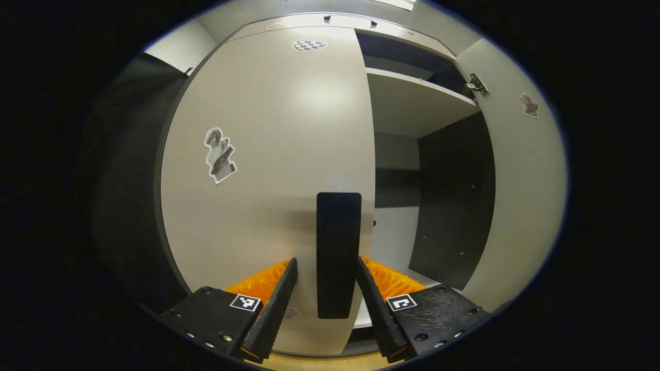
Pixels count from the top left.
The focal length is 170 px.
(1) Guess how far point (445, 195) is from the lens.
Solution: approximately 32.6 centimeters
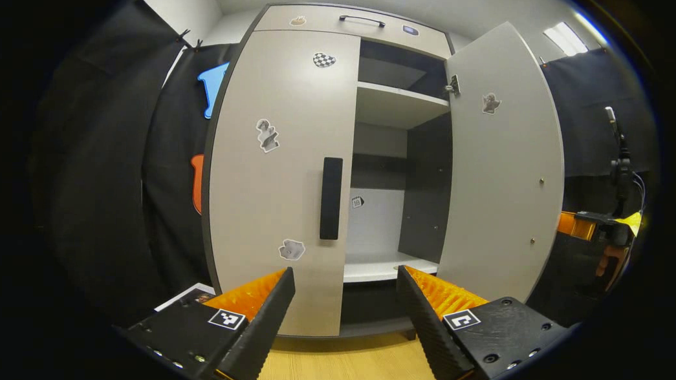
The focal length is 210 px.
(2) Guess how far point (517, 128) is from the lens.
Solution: approximately 22.6 centimeters
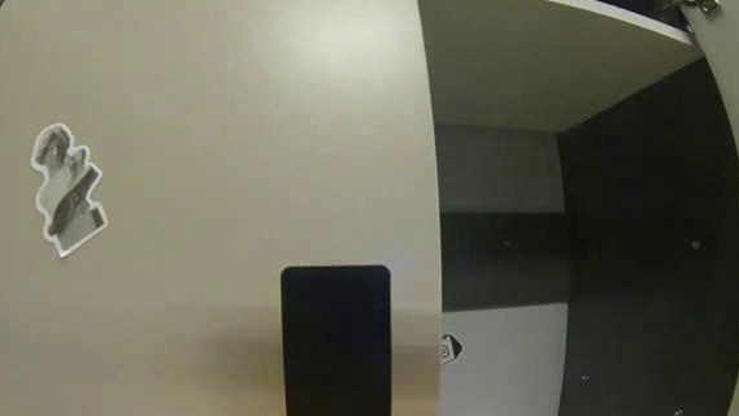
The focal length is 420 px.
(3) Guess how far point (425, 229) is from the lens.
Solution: approximately 15.0 centimeters
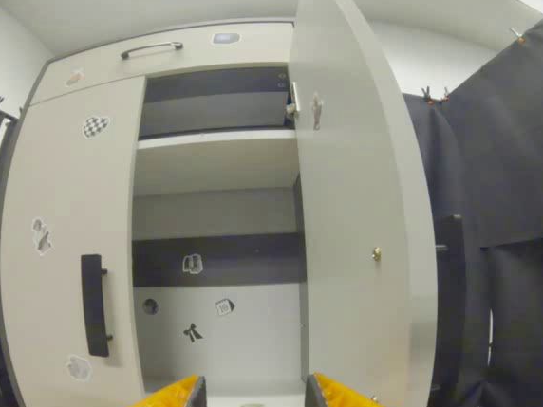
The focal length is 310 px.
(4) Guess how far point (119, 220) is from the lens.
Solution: approximately 36.7 centimeters
